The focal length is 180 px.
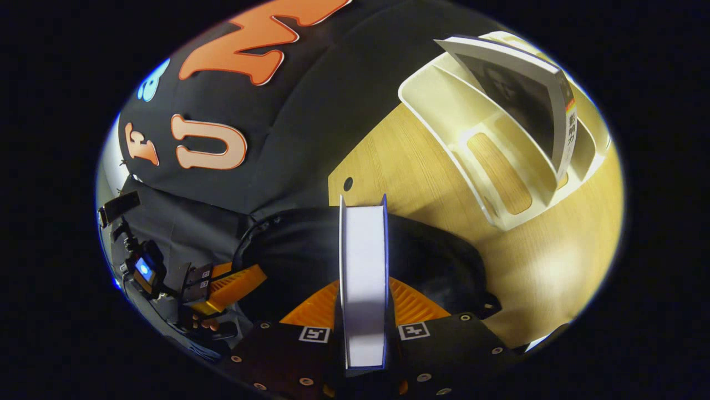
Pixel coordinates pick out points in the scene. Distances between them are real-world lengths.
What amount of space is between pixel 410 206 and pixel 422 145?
175mm

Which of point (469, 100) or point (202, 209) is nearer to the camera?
point (469, 100)

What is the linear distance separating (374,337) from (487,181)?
307mm

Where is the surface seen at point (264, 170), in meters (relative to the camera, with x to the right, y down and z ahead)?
(-0.357, -0.151, 0.622)

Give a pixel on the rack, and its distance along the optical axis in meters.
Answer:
[444, 105], 0.231 meters

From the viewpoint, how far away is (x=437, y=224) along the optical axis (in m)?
0.33

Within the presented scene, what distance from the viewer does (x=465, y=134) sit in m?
0.28

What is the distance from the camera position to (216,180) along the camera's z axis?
0.57 metres

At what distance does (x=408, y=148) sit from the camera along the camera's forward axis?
431mm

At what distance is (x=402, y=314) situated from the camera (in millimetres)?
83

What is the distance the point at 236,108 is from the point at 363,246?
1.629ft

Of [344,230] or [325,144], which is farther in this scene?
[325,144]

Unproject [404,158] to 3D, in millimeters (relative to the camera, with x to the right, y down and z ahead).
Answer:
(126, -138, 438)

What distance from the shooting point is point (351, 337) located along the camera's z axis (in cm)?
10.1

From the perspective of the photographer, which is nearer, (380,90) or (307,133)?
(380,90)

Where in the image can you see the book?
(532, 94)

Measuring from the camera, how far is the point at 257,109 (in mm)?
357

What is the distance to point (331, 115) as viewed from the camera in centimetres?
46.7

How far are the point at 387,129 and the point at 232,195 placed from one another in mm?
744
